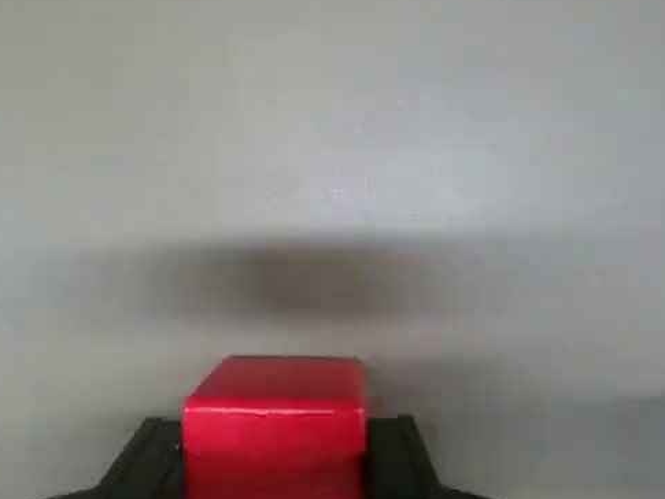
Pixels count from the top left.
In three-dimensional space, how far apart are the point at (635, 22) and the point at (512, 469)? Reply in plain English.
My estimate is 16.1 centimeters.
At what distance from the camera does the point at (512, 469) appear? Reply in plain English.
Around 18.9 centimeters.
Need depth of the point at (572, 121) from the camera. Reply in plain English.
The point at (572, 121) sits about 18.6 centimeters away.
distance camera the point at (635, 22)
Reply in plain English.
18.5 centimeters from the camera.
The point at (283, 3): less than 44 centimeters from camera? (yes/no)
Yes
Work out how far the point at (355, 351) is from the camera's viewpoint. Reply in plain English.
Approximately 19.0 centimeters.
